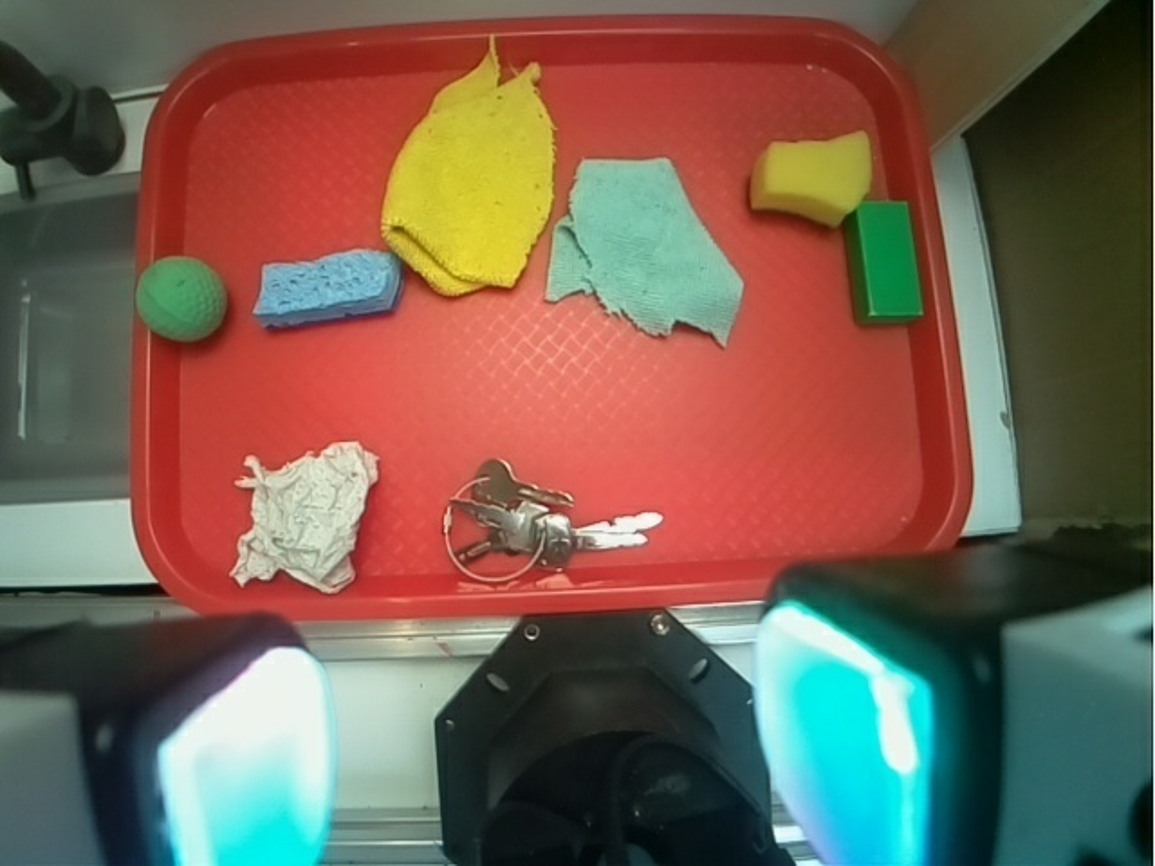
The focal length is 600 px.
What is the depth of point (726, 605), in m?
0.282
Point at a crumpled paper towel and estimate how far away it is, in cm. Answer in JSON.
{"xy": [307, 516], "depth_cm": 24.7}
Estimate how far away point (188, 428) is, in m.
0.292
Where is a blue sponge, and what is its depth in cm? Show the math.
Position in the image: (325, 287)
Edges: (258, 298), (401, 277)
Span in the image = sqrt((401 - 258)**2 + (298 - 277)**2) = 145 px
Real span ~ 6.8 cm
Distance = focal length * real span / span in the image = 600 * 6.8 / 145 = 28.1 cm
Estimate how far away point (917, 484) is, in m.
0.290
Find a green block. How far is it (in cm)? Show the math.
Position in the image: (883, 262)
Edges: (875, 201), (891, 323)
Span in the image = sqrt((891 - 875)**2 + (323 - 201)**2) = 123 px
Real span ~ 6.2 cm
Distance = focal length * real span / span in the image = 600 * 6.2 / 123 = 30.2 cm
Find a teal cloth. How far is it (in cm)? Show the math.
Position in the image: (646, 242)
Edges: (566, 216), (737, 272)
Span in the image = sqrt((737 - 566)**2 + (272 - 216)**2) = 180 px
Real span ~ 8.9 cm
Distance = focal length * real span / span in the image = 600 * 8.9 / 180 = 29.7 cm
